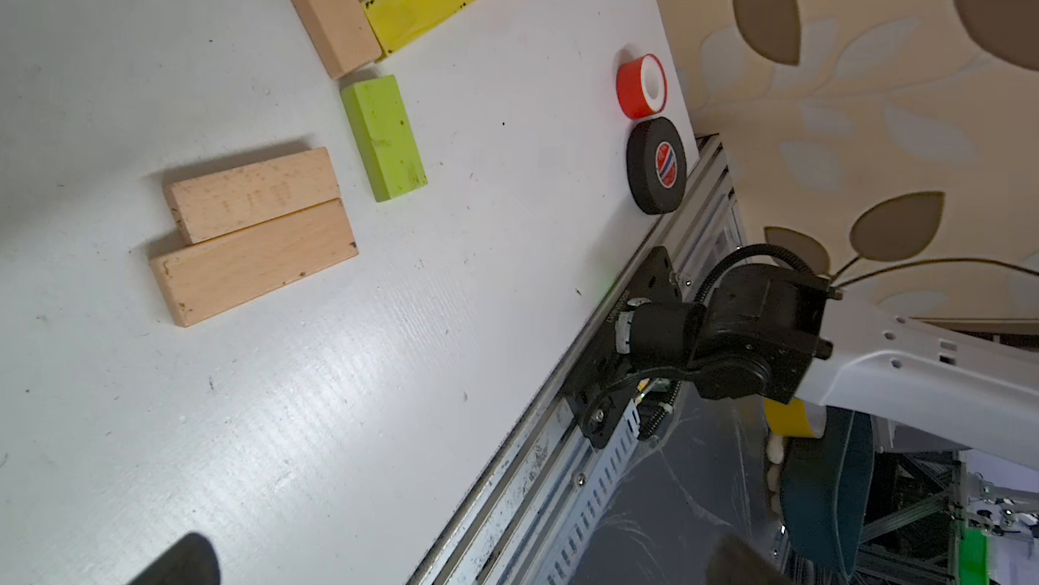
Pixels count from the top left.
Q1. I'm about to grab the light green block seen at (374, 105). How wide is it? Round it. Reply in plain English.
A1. Around 3 cm, I'd say.

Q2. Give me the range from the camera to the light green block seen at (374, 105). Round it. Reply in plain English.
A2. Somewhere near 27 cm.

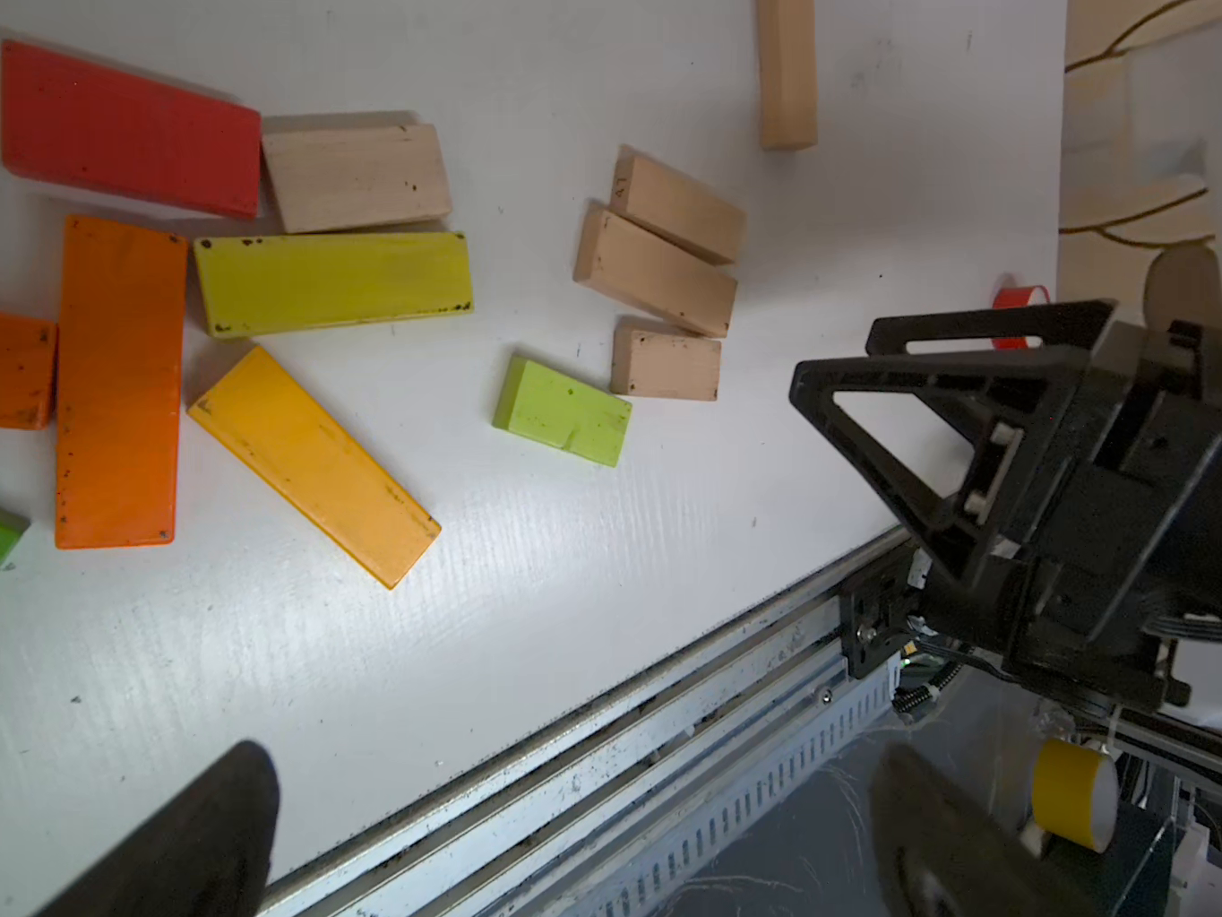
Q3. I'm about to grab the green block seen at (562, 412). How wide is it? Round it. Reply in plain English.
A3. Around 3 cm, I'd say.

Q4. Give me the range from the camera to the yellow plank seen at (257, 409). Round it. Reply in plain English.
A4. Somewhere near 19 cm.

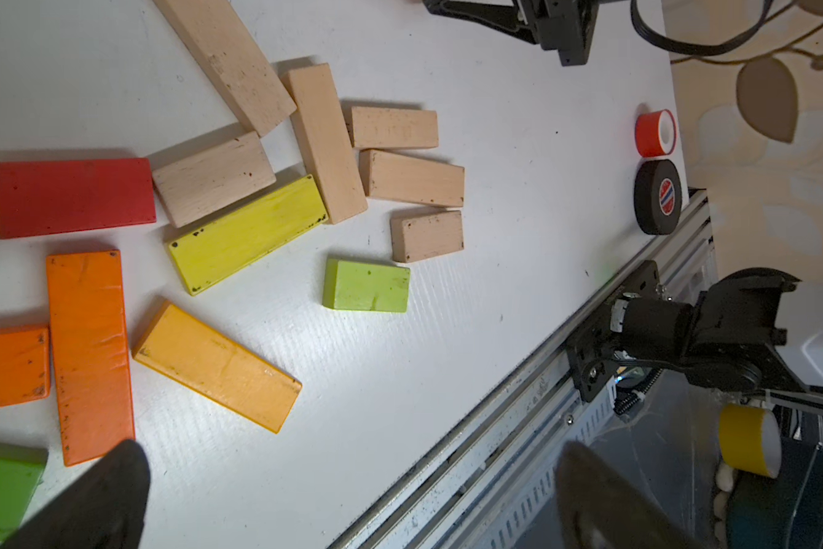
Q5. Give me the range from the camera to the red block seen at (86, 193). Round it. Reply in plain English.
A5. Somewhere near 18 cm.

